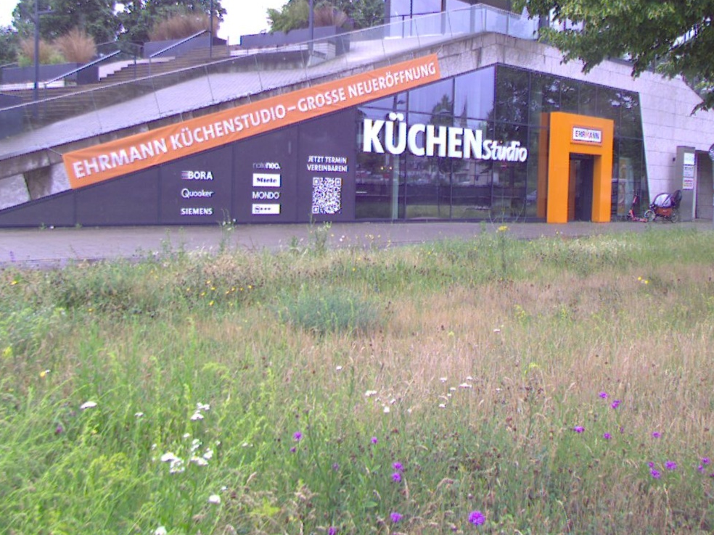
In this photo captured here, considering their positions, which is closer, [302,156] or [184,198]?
[184,198]

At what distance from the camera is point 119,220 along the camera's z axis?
55.3 feet

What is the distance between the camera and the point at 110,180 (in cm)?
1659

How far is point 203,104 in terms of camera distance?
17.9m

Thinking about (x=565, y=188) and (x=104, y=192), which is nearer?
(x=104, y=192)

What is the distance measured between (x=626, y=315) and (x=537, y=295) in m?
1.34

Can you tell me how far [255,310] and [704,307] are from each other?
4.47m

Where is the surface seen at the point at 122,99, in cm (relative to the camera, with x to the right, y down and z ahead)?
(-682, -469, 2058)

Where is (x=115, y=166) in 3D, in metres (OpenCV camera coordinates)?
(-5.65, -2.28, 16.65)

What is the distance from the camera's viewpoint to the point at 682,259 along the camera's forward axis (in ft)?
39.1

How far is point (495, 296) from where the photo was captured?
26.5 feet

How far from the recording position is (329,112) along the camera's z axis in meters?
20.1

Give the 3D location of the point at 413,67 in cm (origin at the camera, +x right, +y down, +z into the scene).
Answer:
(177, -597, 2191)

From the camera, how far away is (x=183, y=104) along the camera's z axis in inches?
738

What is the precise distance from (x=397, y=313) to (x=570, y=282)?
11.0 feet

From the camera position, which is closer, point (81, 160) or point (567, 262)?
point (567, 262)

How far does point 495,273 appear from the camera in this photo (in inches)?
376

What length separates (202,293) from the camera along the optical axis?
7412 mm

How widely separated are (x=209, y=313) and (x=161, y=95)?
15.7 metres

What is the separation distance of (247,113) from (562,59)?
1017 cm

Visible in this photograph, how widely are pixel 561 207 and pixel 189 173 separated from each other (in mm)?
14783

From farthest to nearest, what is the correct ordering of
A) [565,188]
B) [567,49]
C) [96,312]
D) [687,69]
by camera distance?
[565,188], [567,49], [687,69], [96,312]

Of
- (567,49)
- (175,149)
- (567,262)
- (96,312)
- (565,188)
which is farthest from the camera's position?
(565,188)
